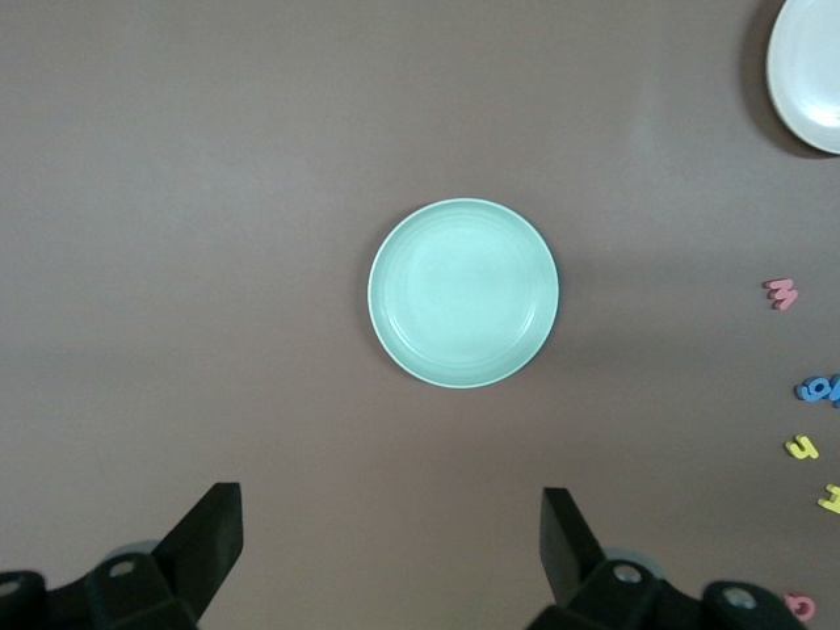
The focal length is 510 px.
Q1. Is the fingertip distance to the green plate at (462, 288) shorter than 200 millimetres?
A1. no

